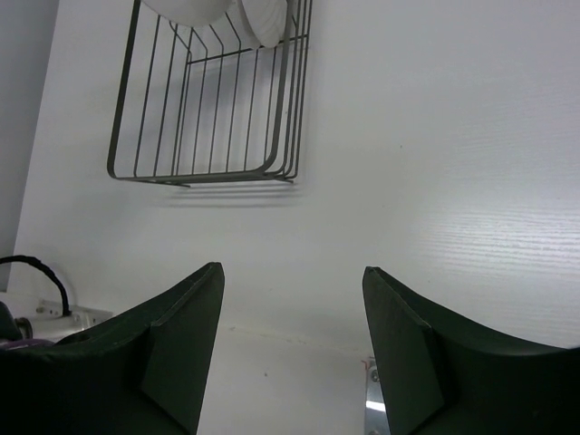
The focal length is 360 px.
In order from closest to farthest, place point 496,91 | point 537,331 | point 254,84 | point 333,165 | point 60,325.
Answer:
point 537,331 → point 496,91 → point 333,165 → point 254,84 → point 60,325

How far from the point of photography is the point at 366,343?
0.393 metres

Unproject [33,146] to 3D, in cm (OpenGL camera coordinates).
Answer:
(-56.6, 16.3, -76.0)

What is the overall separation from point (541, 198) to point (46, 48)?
44.03 inches

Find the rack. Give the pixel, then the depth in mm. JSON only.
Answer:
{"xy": [208, 109], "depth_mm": 542}

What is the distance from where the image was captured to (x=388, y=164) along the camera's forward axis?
41.3 centimetres

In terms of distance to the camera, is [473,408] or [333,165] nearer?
[473,408]

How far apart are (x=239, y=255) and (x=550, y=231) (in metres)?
0.353

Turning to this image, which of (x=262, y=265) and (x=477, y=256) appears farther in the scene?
(x=262, y=265)

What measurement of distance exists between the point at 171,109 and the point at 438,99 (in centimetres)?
40.8

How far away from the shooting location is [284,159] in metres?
0.448

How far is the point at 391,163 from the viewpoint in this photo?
411 millimetres

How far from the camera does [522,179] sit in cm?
35.1

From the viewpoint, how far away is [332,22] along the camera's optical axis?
0.475m

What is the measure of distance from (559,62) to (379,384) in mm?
367

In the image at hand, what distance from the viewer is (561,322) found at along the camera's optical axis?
320 mm

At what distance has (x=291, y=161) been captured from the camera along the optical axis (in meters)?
0.454

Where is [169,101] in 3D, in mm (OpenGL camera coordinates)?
(-209, 199, -584)
